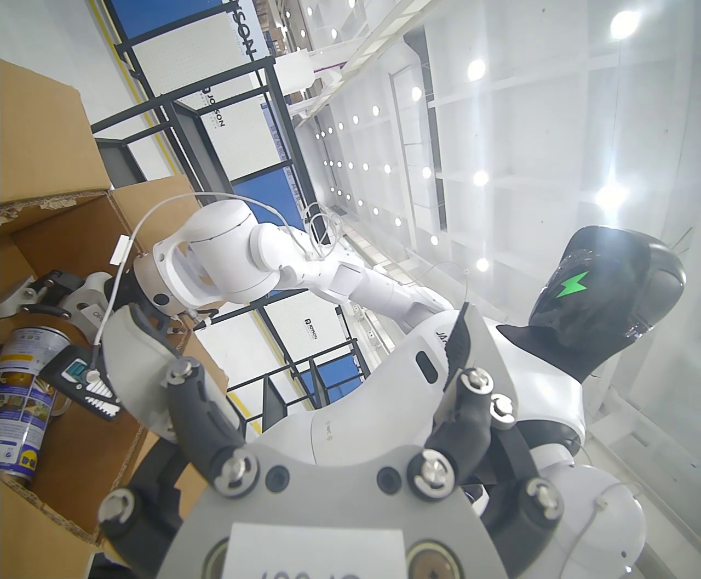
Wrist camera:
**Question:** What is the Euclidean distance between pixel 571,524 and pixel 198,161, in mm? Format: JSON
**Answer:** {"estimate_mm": 1142}

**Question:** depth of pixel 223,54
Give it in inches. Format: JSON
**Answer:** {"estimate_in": 91.2}

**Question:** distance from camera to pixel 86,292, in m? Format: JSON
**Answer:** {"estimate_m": 0.247}

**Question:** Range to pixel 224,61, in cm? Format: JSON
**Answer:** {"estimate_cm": 234.2}

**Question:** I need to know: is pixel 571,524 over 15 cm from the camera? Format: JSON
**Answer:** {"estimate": true}

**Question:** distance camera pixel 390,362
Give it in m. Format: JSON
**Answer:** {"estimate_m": 0.527}

